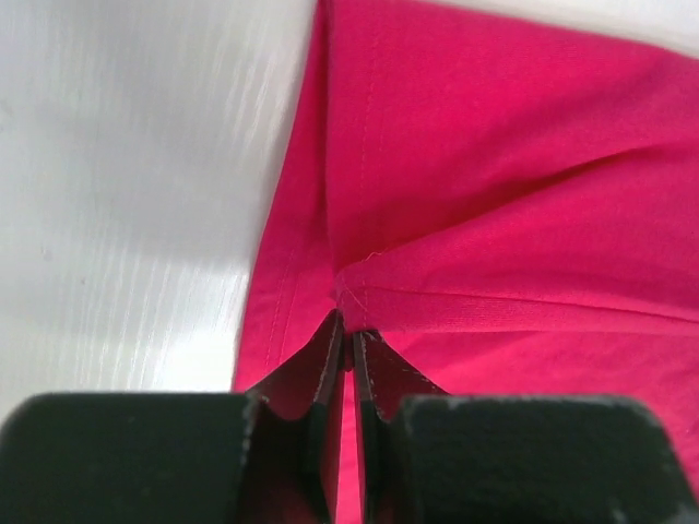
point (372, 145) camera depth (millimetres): 149
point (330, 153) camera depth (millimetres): 146
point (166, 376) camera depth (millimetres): 175
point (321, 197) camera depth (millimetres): 153
